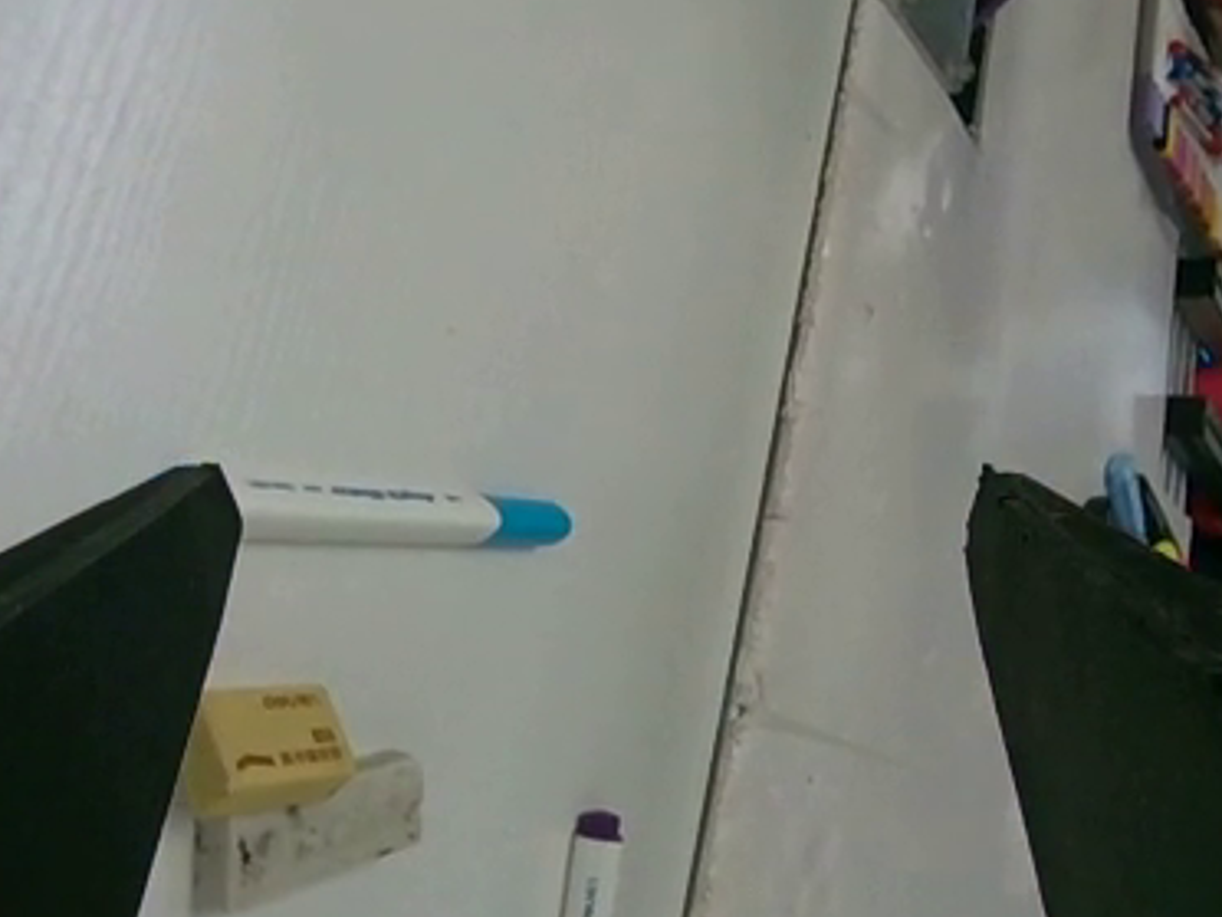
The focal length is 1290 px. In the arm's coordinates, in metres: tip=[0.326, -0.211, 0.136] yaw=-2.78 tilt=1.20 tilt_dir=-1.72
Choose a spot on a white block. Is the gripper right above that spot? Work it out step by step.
White block: at (257, 859)
Where the gripper would land: (28, 489)
Gap right in the image ≈ 0.047 m
Gap up in the image ≈ -0.077 m
Image right, in the arm's axes = (cos(yaw), sin(yaw)) = (cos(-2.78), sin(-2.78)) = (-0.935, -0.354)
Image up, in the arm's axes = (-sin(yaw), cos(yaw)) = (0.354, -0.935)
Move = gap right × image right + gap up × image up = 0.047 × (-0.935, -0.354) + (-0.077) × (0.354, -0.935) = (-0.071, 0.055) m
Goal = tip + move = (0.326, -0.211) + (-0.071, 0.055) = (0.255, -0.156) m
Distance to move = √((-0.071)² + 0.055²) = 0.090 m
Lined up (within 0.02 m)? 0.090 ≥ 0.02, so no
